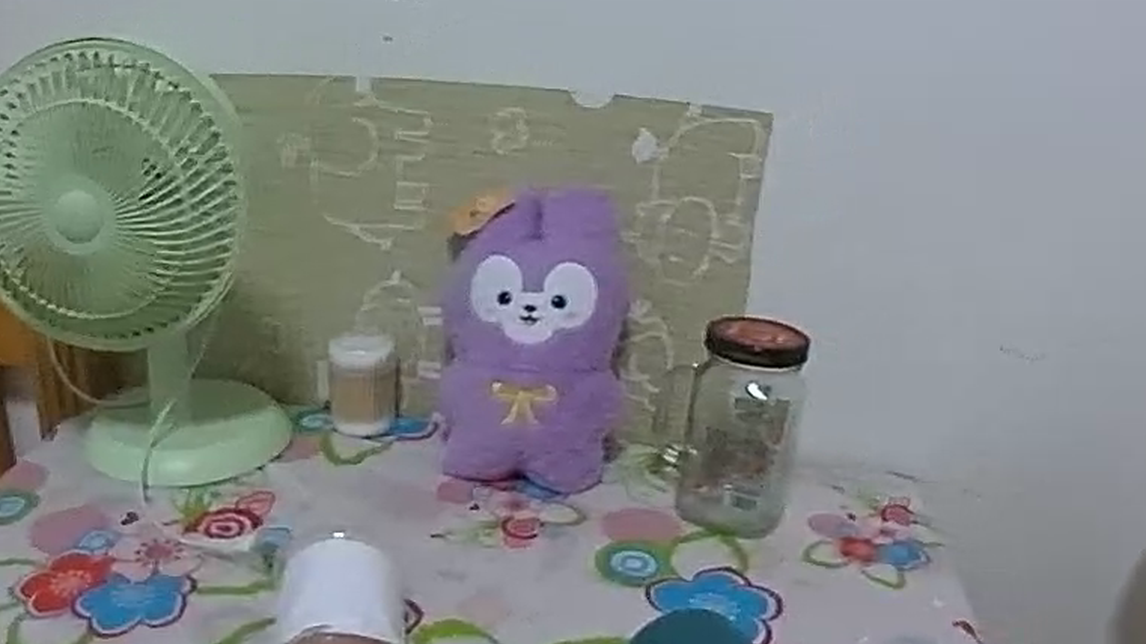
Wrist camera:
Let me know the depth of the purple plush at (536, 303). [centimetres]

66.6 centimetres.

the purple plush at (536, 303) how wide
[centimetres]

12.6 centimetres.

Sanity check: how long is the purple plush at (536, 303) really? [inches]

8.5 inches.

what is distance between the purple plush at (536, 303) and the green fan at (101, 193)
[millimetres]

313 millimetres.

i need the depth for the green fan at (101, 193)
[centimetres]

52.2 centimetres.

